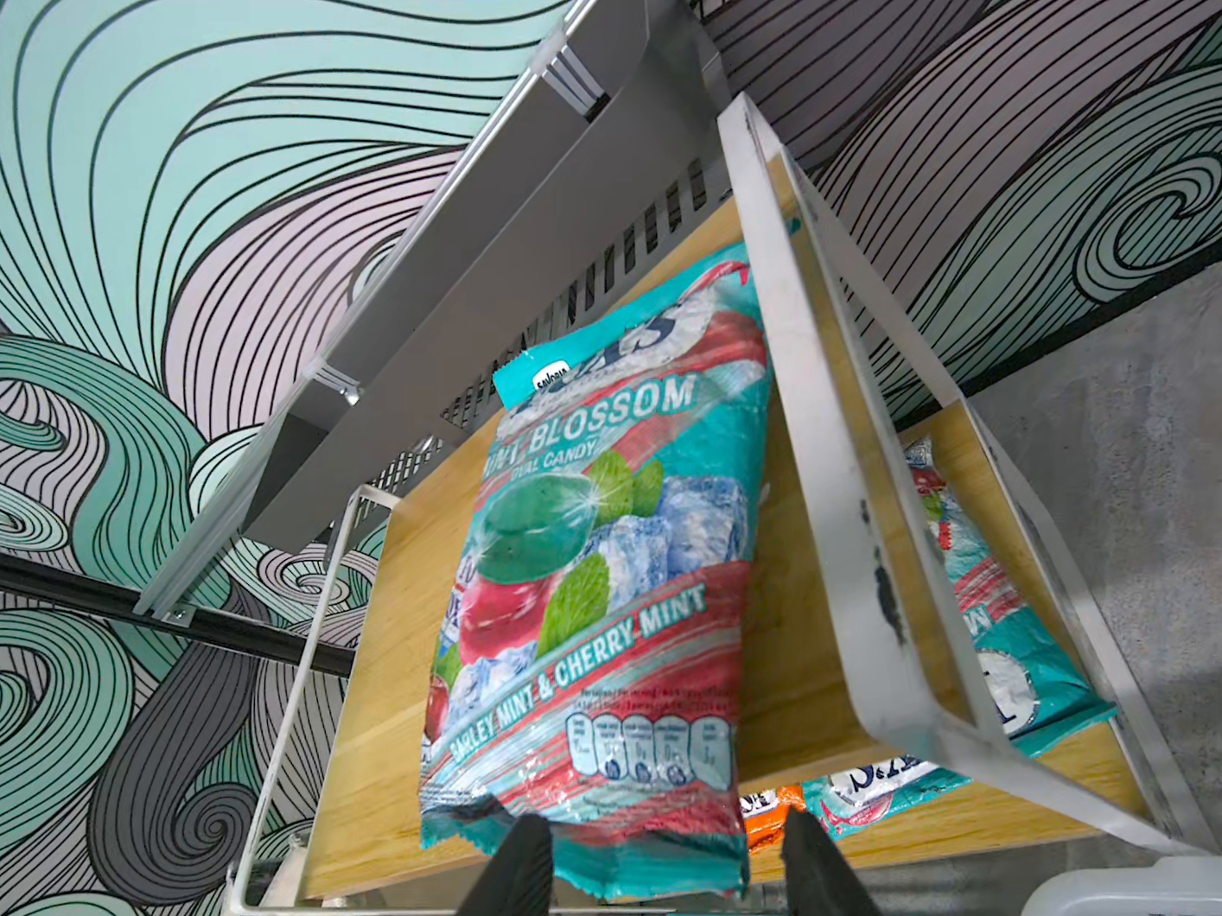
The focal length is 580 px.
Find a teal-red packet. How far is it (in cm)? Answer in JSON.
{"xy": [596, 575], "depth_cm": 13.8}
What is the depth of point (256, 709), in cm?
80.5
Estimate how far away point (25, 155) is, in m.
0.358
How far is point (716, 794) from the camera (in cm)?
10.8
